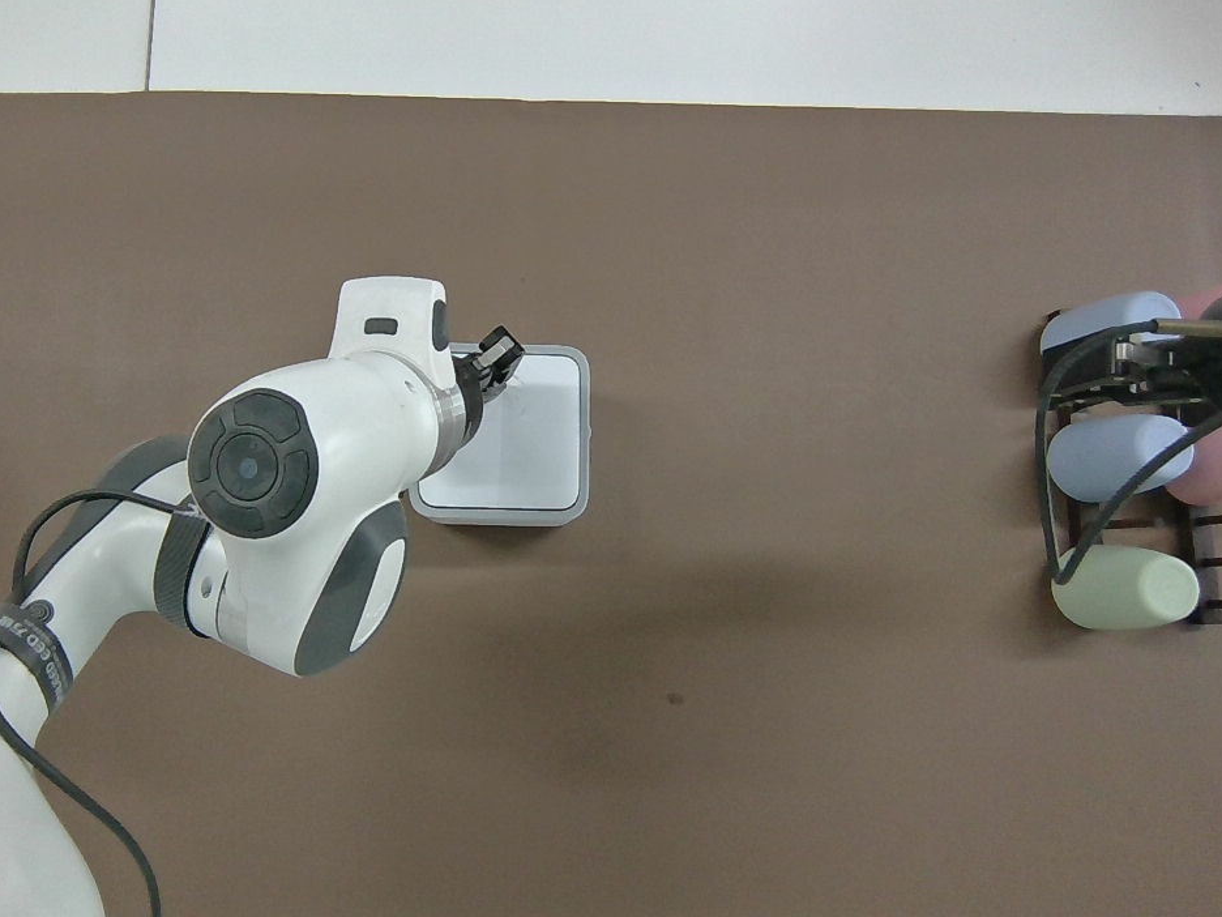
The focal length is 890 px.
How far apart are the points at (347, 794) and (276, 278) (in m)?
0.505
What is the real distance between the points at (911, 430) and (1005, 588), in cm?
17.4
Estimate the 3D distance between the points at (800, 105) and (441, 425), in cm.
61.9
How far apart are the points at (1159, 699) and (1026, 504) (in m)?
0.217
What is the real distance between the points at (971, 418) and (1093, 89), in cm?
38.3
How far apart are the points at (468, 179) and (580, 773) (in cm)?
60.0
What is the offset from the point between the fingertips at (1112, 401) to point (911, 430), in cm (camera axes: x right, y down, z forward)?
0.7, 1.3, 31.3
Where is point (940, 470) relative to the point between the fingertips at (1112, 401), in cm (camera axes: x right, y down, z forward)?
3.4, 5.3, 30.9
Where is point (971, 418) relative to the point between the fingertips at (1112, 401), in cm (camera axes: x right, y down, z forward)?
6.7, 0.1, 31.3
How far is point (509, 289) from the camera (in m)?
0.902
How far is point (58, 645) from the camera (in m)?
0.461
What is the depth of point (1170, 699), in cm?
85.4
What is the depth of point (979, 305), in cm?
89.9
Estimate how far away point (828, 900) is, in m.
0.825
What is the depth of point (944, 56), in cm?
94.6
